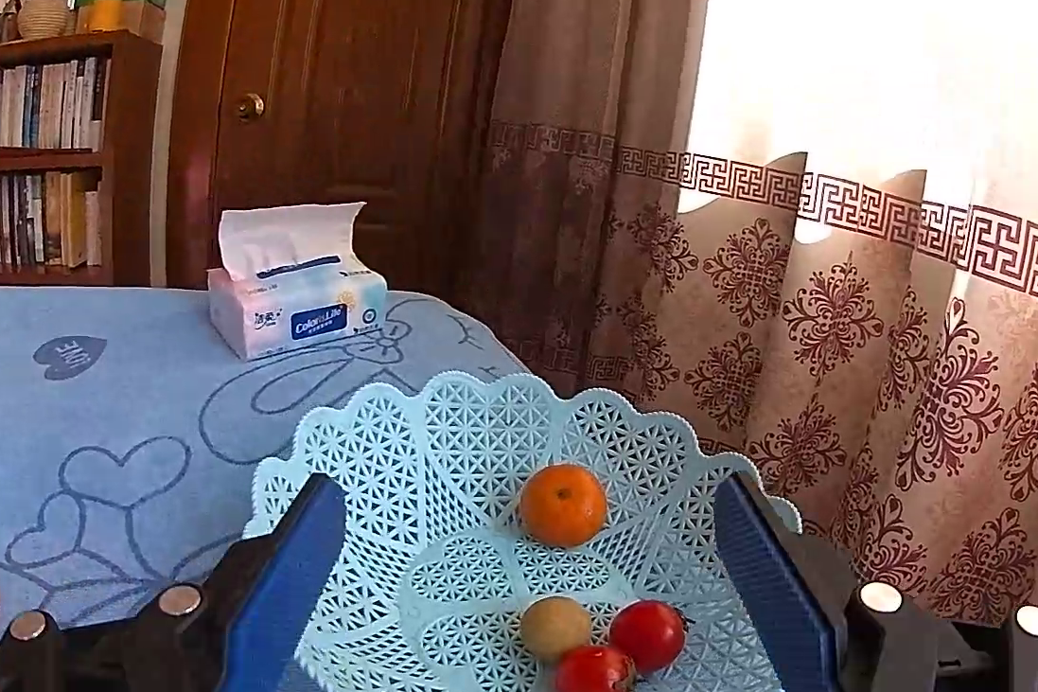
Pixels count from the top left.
What's the grasp width for the tangerine at column 565, row 505? Report lengths in cm.
=> Around 4.0 cm
depth from camera for the pale blue lattice basket at column 407, row 638
Report lengths in cm.
=> Around 20.0 cm
Which sits further from the lens, the tangerine at column 565, row 505 or the tissue box at column 312, row 305?
=> The tissue box
